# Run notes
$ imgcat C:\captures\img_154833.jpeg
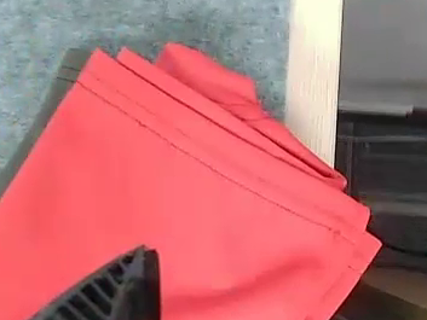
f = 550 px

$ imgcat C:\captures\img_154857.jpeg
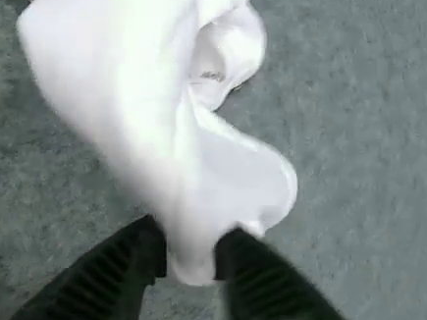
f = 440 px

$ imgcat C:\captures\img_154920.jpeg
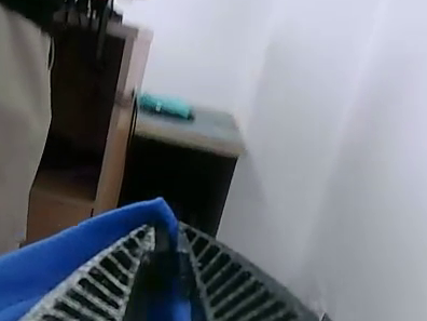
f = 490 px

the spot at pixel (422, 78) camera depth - 91.2 centimetres
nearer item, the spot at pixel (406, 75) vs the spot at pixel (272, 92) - The spot at pixel (406, 75)
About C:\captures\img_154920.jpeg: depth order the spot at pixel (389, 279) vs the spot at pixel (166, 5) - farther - The spot at pixel (166, 5)
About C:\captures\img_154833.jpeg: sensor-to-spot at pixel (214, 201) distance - 25.5 centimetres
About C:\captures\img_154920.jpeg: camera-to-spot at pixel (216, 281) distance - 10.7 centimetres
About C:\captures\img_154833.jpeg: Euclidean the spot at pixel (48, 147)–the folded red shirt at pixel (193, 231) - 7.9 centimetres
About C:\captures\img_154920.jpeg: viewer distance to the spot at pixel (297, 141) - 124.5 centimetres
